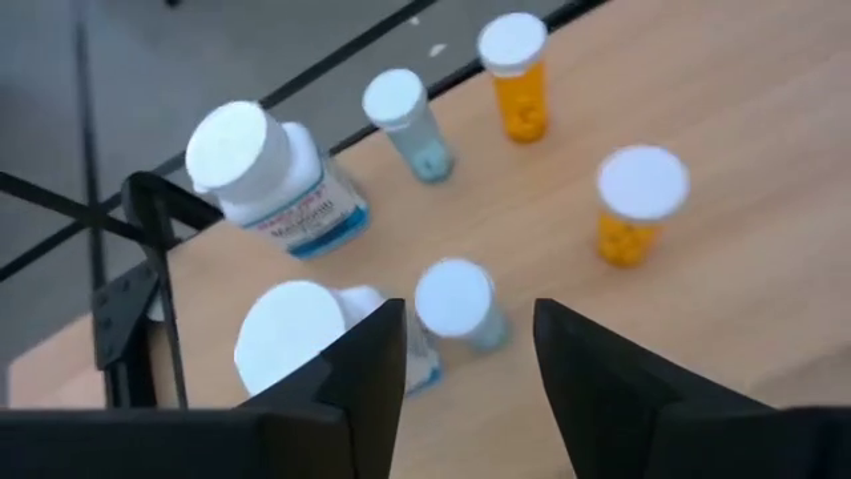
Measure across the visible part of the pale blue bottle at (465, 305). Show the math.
True size: about 2.7 cm
Edge pixels: (421, 322), (495, 295)
Size in the image = sqrt((495 - 421)^2 + (322 - 295)^2) = 79 px
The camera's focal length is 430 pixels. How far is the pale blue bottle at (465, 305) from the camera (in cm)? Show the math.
Depth = focal length * true size / size in the image = 430 * 2.7 / 79 = 14.7 cm
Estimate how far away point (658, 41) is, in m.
0.217
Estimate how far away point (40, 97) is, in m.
2.078
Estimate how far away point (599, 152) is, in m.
0.208
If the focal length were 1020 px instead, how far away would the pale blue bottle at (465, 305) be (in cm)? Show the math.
Depth = focal length * true size / size in the image = 1020 * 2.7 / 79 = 34.9 cm
